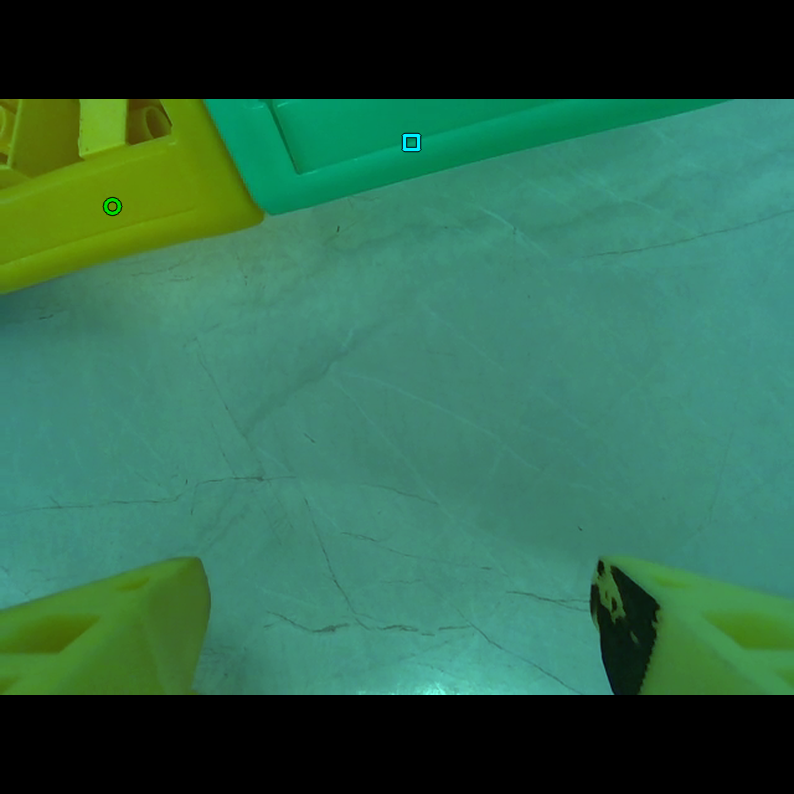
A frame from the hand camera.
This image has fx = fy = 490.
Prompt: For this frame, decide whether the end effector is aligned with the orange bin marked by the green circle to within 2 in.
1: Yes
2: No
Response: 2

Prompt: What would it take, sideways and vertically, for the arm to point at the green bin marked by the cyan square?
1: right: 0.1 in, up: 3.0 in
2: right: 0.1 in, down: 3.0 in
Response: 1

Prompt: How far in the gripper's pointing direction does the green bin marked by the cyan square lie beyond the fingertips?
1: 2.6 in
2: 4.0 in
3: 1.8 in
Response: 1

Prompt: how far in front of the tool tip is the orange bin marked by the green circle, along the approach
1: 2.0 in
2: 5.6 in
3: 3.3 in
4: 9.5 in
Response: 3

